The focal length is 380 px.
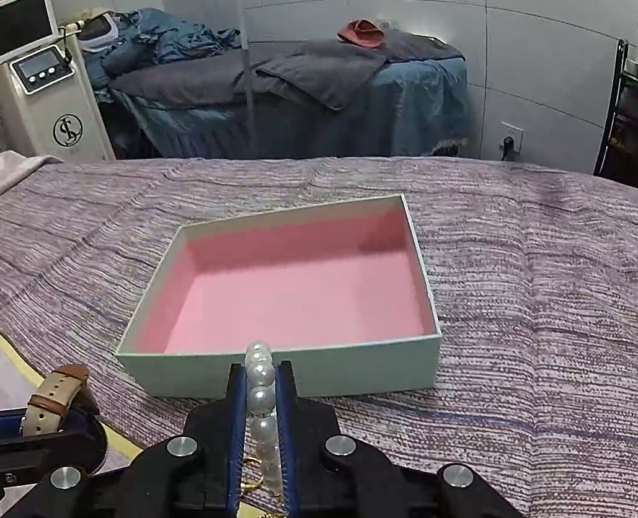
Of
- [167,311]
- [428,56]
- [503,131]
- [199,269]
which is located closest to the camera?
[167,311]

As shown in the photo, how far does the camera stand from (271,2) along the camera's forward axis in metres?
1.576

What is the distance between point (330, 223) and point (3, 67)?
146.1 centimetres

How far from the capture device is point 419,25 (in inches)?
46.68

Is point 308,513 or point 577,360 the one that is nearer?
point 308,513

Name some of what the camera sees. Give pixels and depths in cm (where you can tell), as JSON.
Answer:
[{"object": "box", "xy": [302, 373]}, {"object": "watch", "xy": [50, 404], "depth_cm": 11.9}, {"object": "pearl necklace", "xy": [262, 398]}]

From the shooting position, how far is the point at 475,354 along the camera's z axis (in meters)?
0.226

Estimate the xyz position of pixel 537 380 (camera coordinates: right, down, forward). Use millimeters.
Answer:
(141, 73, 203)

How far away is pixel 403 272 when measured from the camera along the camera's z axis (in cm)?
29.9

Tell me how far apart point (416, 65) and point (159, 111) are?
102.2cm

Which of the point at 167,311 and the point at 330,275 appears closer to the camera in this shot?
the point at 167,311

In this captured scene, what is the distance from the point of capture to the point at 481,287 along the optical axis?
0.267 meters

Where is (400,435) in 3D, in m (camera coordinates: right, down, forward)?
(0.049, 0.098, 0.196)

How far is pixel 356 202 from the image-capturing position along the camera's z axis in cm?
30.5

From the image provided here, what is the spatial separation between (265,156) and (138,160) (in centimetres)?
41.9

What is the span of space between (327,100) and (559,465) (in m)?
0.820

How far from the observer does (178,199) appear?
1.504 feet

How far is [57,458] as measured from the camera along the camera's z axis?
0.341ft
